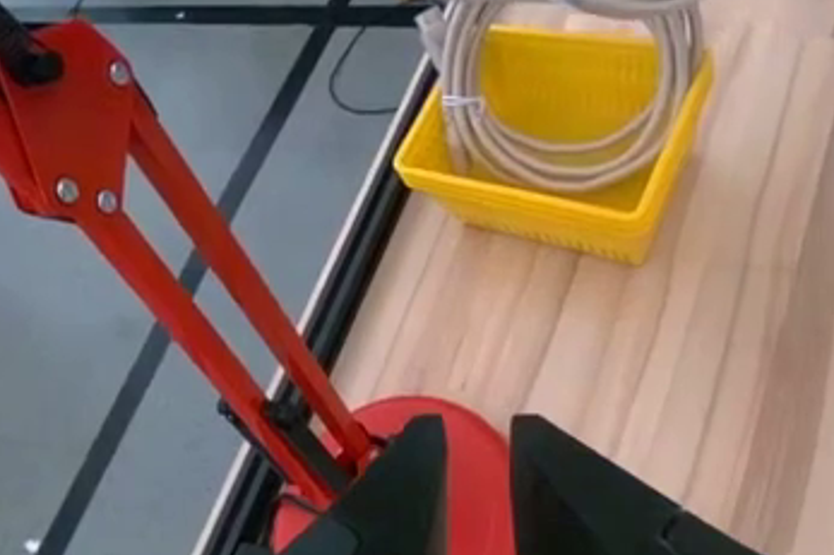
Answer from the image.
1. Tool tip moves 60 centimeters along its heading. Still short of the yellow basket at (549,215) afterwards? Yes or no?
no
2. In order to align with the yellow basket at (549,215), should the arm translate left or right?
right
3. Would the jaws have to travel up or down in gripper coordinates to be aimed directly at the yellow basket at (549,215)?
down
